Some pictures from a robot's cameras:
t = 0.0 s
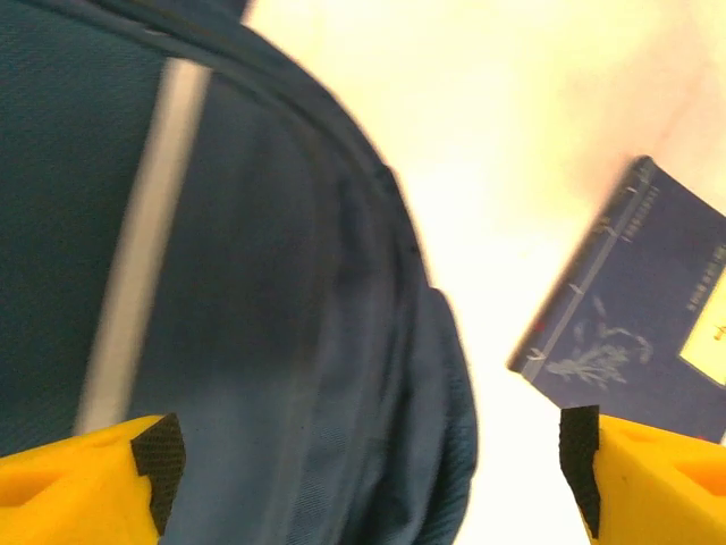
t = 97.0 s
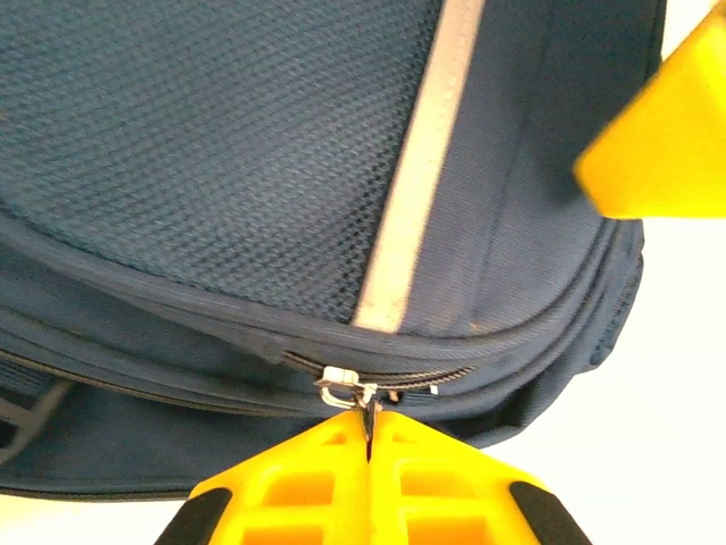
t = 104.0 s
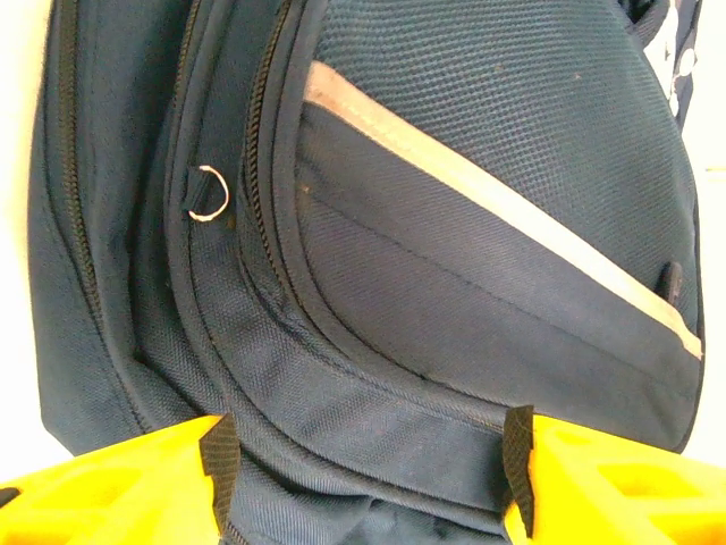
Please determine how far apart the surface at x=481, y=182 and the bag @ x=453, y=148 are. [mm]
14 millimeters
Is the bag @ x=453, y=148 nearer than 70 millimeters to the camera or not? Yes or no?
No
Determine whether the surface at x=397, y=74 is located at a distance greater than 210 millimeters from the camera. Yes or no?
No
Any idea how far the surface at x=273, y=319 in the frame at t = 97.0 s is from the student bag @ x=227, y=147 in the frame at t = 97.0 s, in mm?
36 millimeters
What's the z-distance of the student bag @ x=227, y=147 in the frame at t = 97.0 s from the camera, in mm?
90 millimeters
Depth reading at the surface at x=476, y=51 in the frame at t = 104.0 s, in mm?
125 millimeters
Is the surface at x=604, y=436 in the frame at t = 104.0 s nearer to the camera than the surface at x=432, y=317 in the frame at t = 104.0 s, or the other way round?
The surface at x=604, y=436 in the frame at t = 104.0 s
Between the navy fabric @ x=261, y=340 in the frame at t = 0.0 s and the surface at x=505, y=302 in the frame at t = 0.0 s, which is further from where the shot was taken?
The surface at x=505, y=302 in the frame at t = 0.0 s
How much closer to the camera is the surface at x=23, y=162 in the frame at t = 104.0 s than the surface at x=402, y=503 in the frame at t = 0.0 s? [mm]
31 millimeters
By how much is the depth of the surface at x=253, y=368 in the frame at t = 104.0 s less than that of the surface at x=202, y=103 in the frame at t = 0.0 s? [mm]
26 millimeters
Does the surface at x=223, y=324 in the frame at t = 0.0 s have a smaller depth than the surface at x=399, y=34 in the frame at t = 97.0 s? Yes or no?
No
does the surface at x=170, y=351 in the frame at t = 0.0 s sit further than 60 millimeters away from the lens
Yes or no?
Yes
